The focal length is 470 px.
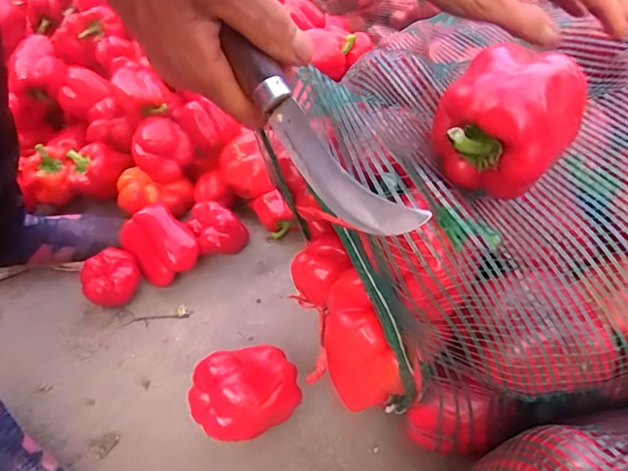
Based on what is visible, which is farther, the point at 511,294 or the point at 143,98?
the point at 143,98

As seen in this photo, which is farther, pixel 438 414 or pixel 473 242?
pixel 438 414

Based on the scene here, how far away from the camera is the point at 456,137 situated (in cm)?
25.3

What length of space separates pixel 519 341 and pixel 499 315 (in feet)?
0.068

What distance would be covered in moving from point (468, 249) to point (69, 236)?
1.744 feet

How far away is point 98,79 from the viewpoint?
71.0cm

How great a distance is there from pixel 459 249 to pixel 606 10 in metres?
0.208

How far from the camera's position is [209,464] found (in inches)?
18.17

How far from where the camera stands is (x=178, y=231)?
58.8 cm

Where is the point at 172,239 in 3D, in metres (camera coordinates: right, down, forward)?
(-0.174, 0.003, 0.582)

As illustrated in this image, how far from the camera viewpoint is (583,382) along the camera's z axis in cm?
29.8

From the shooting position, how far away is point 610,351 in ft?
0.962

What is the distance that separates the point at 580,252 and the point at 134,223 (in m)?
0.495

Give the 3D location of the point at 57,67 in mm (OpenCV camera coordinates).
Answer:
(-398, -262, 719)

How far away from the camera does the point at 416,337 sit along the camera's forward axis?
1.028 ft

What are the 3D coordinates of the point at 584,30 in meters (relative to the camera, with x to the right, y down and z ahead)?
(0.248, -0.189, 0.411)

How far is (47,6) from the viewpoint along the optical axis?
0.800 m

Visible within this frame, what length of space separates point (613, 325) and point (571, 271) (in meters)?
0.041

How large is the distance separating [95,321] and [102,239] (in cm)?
12.1

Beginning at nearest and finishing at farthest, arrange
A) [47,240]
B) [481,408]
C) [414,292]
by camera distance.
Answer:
1. [414,292]
2. [481,408]
3. [47,240]

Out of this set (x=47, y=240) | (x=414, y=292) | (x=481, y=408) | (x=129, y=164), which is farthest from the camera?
(x=129, y=164)

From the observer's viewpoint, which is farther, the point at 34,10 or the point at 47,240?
the point at 34,10

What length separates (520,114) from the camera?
0.239 m
